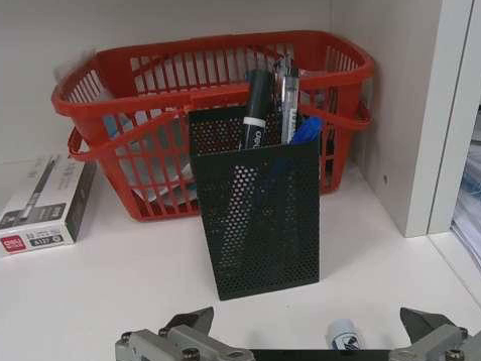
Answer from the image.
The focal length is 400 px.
Question: 0.03m wide hole, the small box pass or not
Answer: Nope.

Question: What is the depth value of the small box (metres)?
Answer: 0.342

